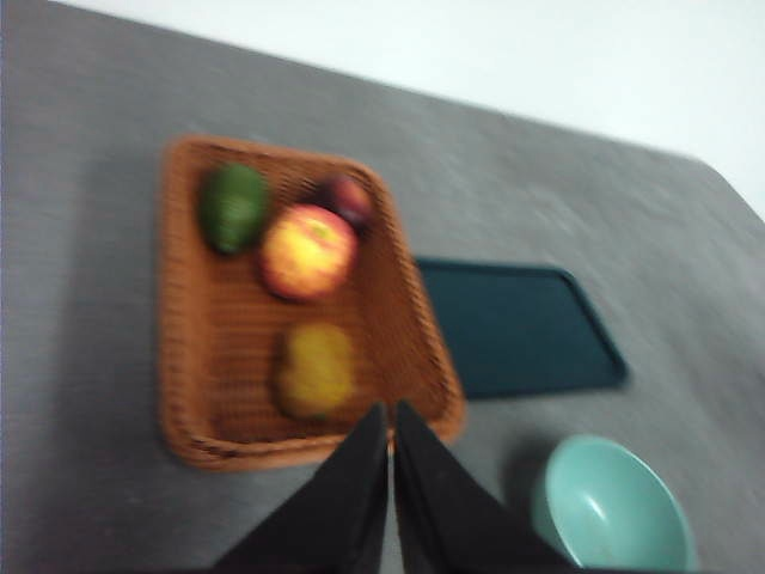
**Question:** How far must you still advance to be level with the green fruit? Reply in plain English.
**Answer:** Along where the gripper points, the separation between its tips and the green fruit is 0.312 m.

**Question:** How far must you still advance to be level with the wicker basket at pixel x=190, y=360? Reply in plain English.
**Answer:** Along where the gripper points, the separation between its tips and the wicker basket is 0.192 m.

**Question:** How far must you still advance to be level with the golden oval fruit? Reply in plain English.
**Answer:** Along where the gripper points, the separation between its tips and the golden oval fruit is 0.214 m.

**Question:** teleop check: sideways distance from claw to the wicker basket? Reply in plain English.
**Answer:** The left/right displacement of the wicker basket relative to the tool tip is 0.124 m left.

**Question:** Tell me which way, left or right, the TCP should go for the green fruit. Reply in plain English.
**Answer:** Compared with the jaws, the green fruit is off to the left.

